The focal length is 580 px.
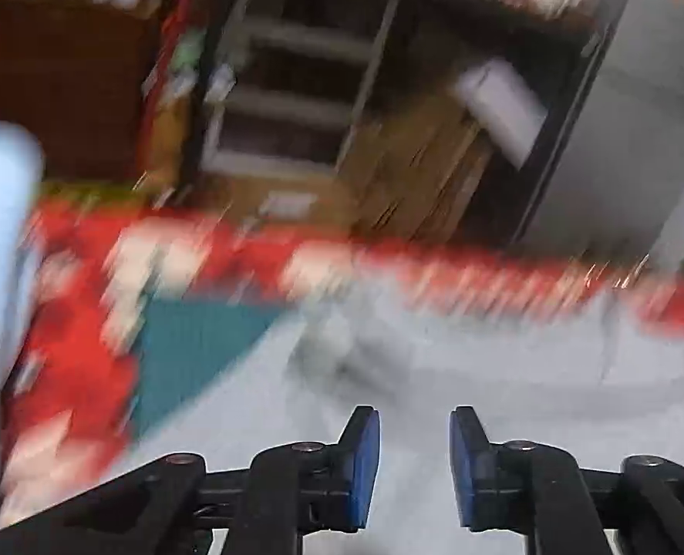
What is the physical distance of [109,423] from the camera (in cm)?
26.6

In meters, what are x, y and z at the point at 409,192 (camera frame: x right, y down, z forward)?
(0.186, -0.240, 1.598)

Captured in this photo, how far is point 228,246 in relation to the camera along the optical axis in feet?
1.423

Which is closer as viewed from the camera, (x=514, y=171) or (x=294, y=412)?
(x=294, y=412)

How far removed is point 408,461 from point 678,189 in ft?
5.642

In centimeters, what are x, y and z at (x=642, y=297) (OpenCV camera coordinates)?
(31.8, 2.0, 55.0)

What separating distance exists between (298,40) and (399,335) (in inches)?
55.99

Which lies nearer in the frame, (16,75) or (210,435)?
(210,435)

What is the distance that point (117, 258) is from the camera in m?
0.380

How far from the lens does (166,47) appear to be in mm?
1285

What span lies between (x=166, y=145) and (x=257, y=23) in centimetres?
44.2

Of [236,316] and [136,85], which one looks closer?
[236,316]

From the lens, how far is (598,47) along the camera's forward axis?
1.329 m

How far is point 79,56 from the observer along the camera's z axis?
1.297 meters

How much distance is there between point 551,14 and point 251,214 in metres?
0.950

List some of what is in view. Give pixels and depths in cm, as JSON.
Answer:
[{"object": "grey knit sweater", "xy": [498, 368], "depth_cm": 37.0}, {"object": "green cutting mat", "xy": [197, 360], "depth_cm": 32.1}, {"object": "red patterned blanket", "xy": [66, 368], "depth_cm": 28.7}]

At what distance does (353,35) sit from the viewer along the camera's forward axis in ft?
5.248

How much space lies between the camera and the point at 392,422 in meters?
0.313
